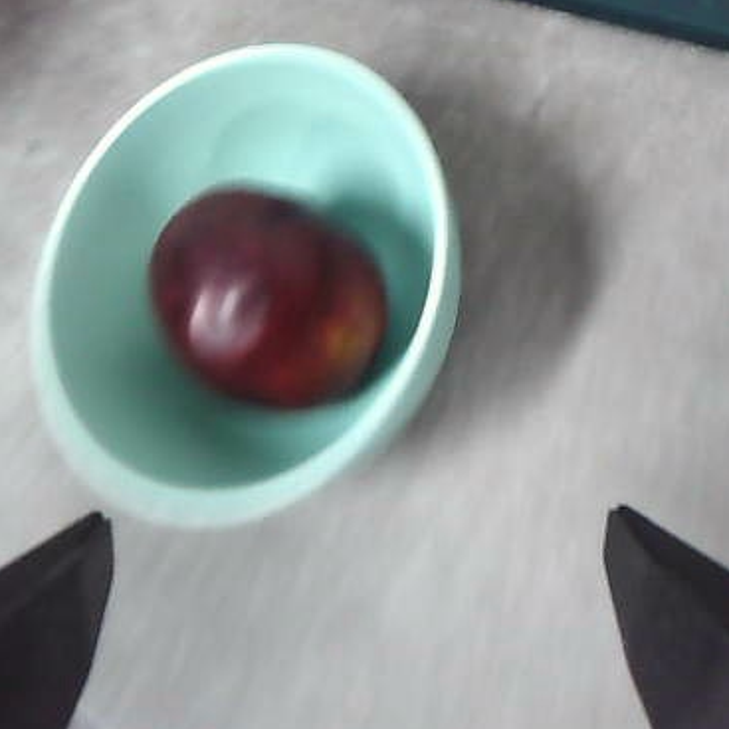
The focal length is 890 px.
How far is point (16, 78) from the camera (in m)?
0.360
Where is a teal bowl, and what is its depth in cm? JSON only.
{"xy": [288, 119], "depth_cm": 26.3}
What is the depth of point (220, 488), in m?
0.220
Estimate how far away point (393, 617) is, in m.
0.241
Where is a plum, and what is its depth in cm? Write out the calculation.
Pixel: (270, 298)
Edges: (155, 245), (375, 354)
Apparent span = sqrt((375 - 155)^2 + (354 - 245)^2) = 246 px
Actual span ≈ 6.4 cm
Distance from the camera = focal length * actual span / apparent span = 890 * 6.4 / 246 = 23.2 cm
